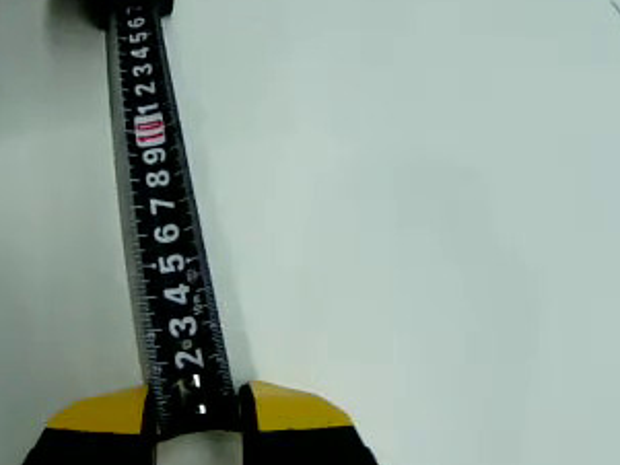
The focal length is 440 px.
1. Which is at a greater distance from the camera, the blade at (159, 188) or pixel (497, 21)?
pixel (497, 21)
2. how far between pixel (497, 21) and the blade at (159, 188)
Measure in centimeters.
21.5 centimeters
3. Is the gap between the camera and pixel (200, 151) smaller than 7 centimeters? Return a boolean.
false
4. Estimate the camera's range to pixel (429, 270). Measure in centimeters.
15.9 centimeters
